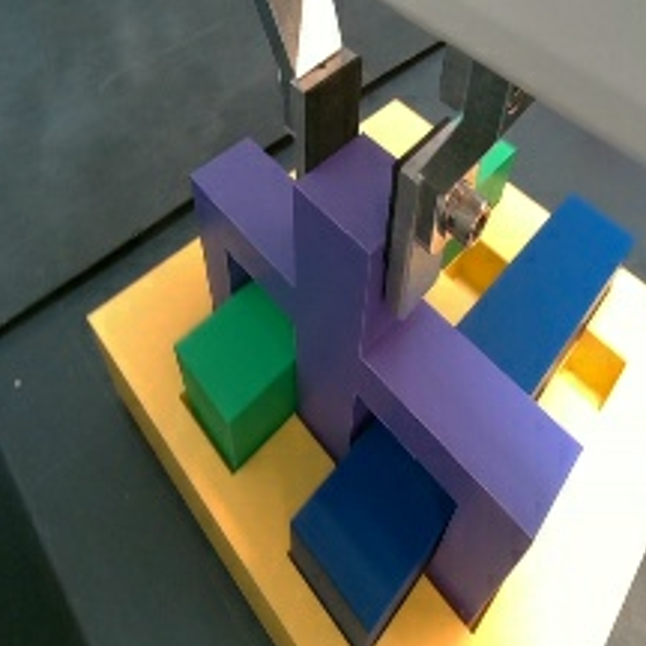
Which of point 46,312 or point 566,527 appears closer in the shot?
point 566,527

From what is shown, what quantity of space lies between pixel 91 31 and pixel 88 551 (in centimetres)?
24.2

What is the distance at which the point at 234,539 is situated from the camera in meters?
0.177

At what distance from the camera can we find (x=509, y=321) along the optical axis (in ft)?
0.658

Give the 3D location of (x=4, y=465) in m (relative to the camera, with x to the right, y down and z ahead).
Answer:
(-0.164, 0.055, 0.241)

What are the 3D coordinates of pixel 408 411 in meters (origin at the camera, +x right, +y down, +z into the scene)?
(0.025, 0.020, 0.138)

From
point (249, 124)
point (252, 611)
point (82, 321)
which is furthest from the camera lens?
point (249, 124)

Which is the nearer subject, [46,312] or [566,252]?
[566,252]

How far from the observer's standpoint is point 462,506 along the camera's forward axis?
0.137 m

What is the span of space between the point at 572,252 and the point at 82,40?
30.7 cm

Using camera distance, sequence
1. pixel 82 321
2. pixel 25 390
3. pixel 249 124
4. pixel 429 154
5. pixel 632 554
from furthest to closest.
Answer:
pixel 249 124, pixel 82 321, pixel 25 390, pixel 632 554, pixel 429 154

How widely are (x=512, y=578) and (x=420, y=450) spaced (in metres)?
0.068

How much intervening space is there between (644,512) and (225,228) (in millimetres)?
191

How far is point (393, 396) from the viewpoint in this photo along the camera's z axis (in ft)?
0.461

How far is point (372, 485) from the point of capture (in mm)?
158

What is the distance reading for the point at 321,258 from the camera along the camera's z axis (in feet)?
0.460

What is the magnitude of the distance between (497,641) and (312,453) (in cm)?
8.7

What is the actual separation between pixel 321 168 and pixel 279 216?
0.044 meters

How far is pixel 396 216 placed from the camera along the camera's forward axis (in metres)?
0.118

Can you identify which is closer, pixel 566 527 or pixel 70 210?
pixel 566 527

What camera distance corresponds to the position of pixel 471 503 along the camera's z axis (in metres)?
0.133

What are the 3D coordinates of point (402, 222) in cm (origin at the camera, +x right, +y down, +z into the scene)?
(2.0, -1.9, 11.6)

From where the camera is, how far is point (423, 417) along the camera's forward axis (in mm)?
136
